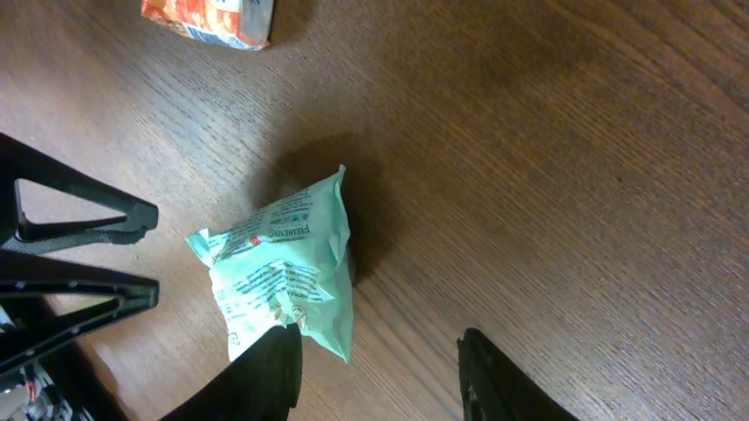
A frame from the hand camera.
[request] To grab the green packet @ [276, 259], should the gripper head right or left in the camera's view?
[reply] left
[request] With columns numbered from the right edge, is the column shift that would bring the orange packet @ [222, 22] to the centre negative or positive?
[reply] negative
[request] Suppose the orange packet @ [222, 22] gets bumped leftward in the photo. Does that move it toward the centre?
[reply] no
